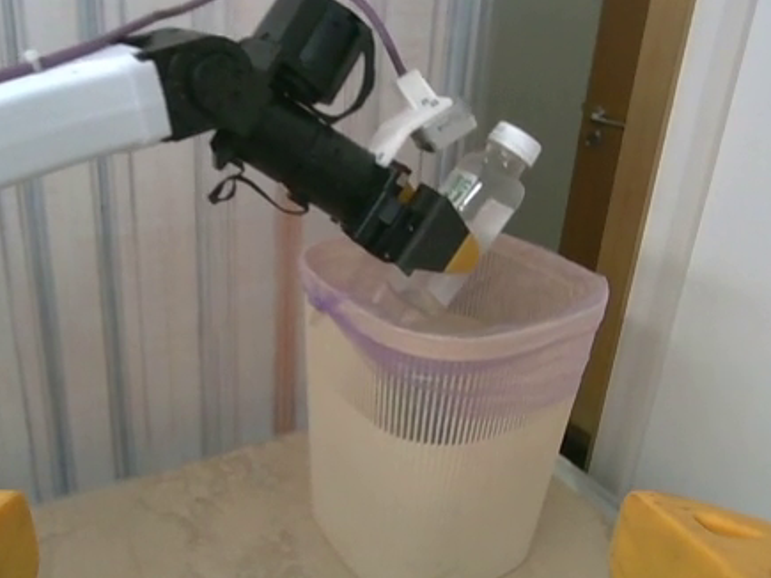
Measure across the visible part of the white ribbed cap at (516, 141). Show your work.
Physical span: about 3.9 cm
Opposite edges: (495, 128), (538, 155)
Apparent span = sqrt((538 - 495)^2 + (155 - 128)^2) = 51 px
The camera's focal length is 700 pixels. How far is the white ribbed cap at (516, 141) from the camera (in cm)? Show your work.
Distance from the camera = focal length * physical span / apparent span = 700 * 3.9 / 51 = 53.5 cm
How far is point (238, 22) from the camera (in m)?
0.744
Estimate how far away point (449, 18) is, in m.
0.881
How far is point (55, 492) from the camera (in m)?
0.854
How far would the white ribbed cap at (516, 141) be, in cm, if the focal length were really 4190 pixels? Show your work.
Distance from the camera = focal length * physical span / apparent span = 4190 * 3.9 / 51 = 320.4 cm
